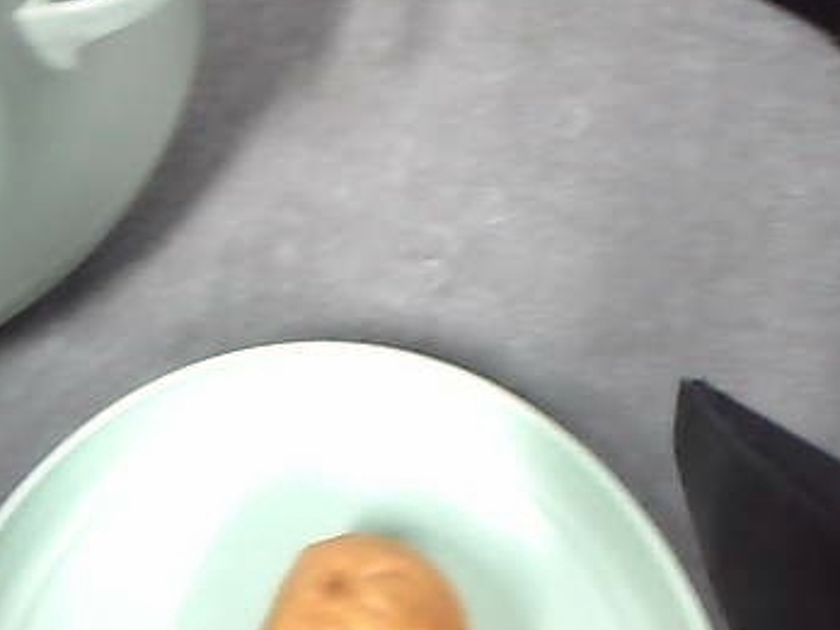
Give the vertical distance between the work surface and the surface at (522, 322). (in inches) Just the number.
0.0
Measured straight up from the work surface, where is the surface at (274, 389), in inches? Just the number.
0.7
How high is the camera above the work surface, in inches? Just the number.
12.6
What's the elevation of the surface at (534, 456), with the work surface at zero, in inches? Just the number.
0.8
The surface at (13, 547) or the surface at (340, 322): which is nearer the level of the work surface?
surface at (340, 322)
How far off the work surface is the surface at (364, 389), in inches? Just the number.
0.7
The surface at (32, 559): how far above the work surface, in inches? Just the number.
0.6
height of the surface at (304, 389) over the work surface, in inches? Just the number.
0.7
